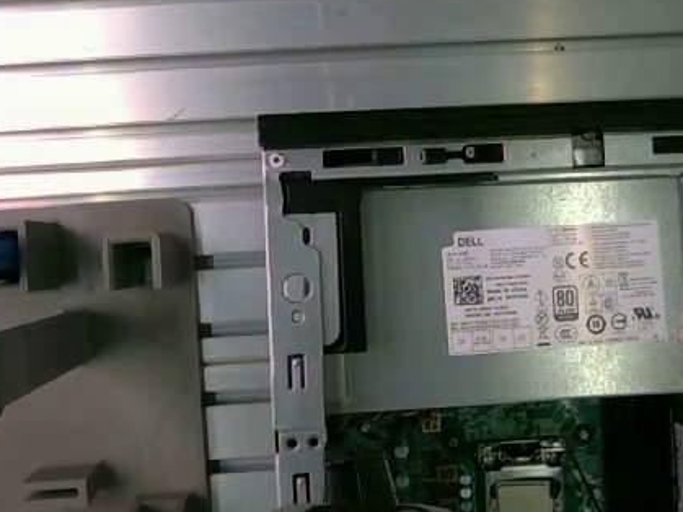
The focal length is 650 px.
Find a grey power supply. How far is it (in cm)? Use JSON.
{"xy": [530, 294], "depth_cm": 22.3}
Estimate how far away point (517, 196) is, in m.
0.223
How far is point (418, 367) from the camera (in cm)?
22.1
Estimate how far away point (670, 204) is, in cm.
22.5
